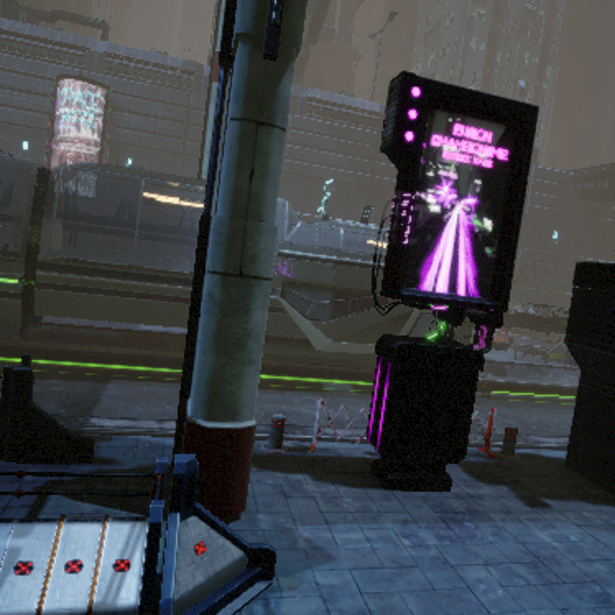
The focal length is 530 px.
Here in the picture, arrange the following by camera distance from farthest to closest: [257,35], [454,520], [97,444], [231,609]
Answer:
[97,444], [454,520], [257,35], [231,609]

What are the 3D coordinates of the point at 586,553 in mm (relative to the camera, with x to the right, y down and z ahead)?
(3636, 3184, 6741)

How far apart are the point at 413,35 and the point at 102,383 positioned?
59687 mm

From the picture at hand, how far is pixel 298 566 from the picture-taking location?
5.79 meters

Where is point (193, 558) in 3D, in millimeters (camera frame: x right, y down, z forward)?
(-1022, 2268, 4900)

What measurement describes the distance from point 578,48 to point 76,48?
62.7 m

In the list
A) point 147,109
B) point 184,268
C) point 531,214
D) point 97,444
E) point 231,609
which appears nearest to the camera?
point 231,609

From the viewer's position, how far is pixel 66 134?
3039cm

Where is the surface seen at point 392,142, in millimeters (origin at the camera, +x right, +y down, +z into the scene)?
(1218, -2356, 7355)

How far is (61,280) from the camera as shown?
15.0 meters

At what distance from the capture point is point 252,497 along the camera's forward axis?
23.8 ft

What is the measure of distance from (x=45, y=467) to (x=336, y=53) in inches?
2120

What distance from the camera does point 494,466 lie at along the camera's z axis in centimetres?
948

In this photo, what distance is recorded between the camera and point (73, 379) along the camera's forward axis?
15573mm

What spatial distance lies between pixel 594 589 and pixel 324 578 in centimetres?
314

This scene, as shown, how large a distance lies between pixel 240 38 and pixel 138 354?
40.4ft

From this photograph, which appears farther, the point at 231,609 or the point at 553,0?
the point at 553,0

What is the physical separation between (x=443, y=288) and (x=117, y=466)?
17.8 feet

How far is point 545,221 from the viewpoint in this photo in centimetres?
3800

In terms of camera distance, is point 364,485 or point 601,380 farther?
point 601,380

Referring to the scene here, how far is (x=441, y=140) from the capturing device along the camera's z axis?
7.61 m

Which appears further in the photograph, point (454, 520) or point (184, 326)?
point (184, 326)

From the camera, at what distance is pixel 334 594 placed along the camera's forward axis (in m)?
5.38
